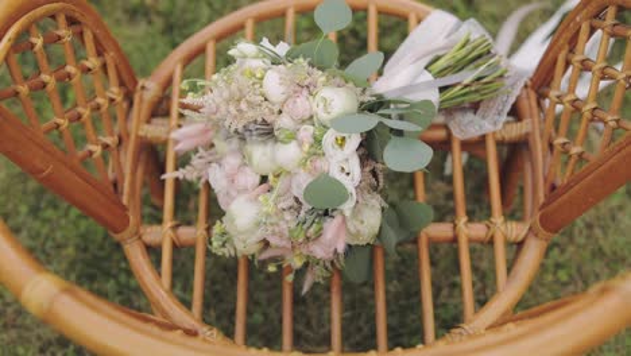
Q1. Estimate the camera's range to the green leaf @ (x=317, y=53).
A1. about 1.056 metres

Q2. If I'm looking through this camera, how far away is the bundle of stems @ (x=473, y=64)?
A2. about 1.190 metres

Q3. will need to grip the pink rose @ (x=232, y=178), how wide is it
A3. about 0.059 metres

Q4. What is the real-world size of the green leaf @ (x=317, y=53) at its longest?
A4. about 0.049 metres

